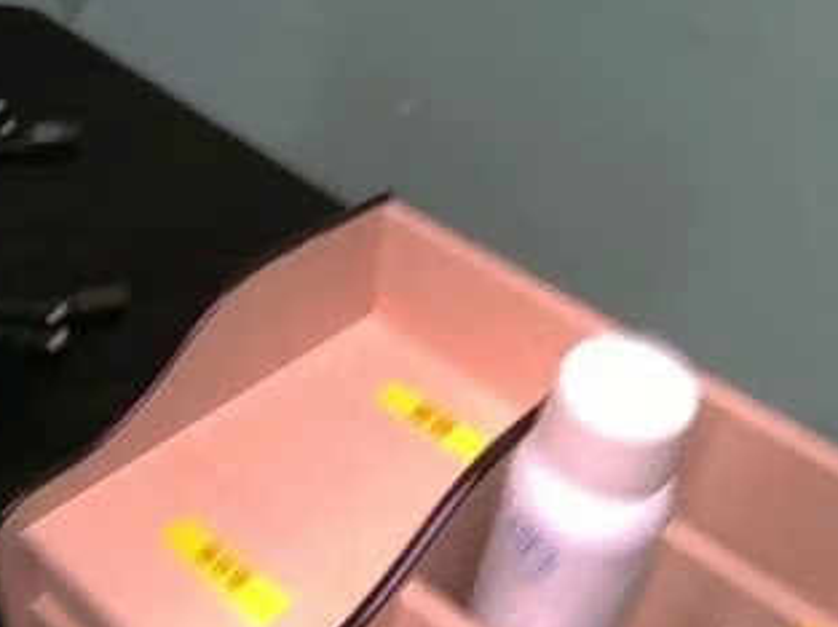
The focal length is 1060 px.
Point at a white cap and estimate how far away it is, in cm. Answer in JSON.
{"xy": [622, 405], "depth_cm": 25.2}
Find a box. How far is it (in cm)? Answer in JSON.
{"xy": [266, 545], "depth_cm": 34.4}
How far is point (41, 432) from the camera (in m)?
0.49
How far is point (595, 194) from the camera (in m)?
0.53
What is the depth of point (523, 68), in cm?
52.5
